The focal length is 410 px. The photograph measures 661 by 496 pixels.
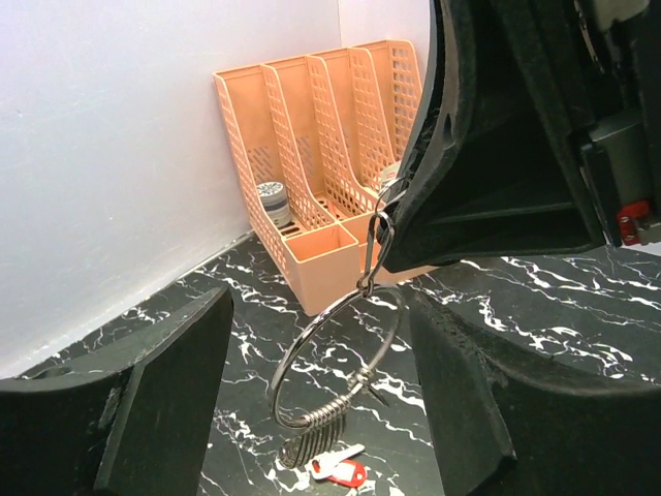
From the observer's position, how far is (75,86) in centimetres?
51.2

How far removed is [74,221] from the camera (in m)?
0.549

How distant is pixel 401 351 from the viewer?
46.7 cm

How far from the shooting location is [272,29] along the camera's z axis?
0.694 m

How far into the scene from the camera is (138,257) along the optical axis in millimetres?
629

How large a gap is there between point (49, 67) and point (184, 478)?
0.561 metres

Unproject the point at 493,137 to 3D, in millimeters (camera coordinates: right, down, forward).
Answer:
(45, -30, 107)

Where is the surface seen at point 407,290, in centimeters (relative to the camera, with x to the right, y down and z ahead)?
(11.6, 5.5, 55.7)

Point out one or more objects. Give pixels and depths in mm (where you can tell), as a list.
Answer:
- keyring (336, 357)
- keys (348, 473): 355 mm

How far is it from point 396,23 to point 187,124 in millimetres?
401

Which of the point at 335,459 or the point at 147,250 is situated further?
the point at 147,250

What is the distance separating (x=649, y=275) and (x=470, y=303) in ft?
0.775

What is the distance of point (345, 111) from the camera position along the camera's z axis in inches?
29.48

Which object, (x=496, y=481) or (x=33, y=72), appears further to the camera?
(x=33, y=72)

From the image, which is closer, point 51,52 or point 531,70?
point 531,70

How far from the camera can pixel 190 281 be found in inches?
25.33

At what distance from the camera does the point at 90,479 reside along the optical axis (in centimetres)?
6.7

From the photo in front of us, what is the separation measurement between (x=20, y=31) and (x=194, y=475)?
563 millimetres
